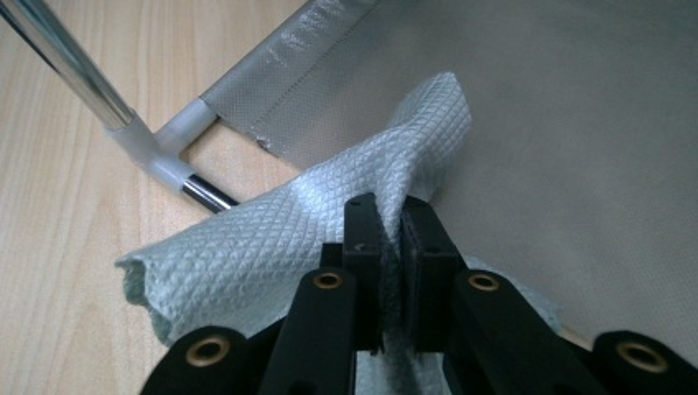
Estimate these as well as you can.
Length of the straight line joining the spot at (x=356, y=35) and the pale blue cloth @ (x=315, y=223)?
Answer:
Just about 113 mm.
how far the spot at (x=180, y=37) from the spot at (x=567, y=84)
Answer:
Around 183 mm, point to point.
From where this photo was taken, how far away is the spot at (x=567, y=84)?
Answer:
It's about 152 mm away.
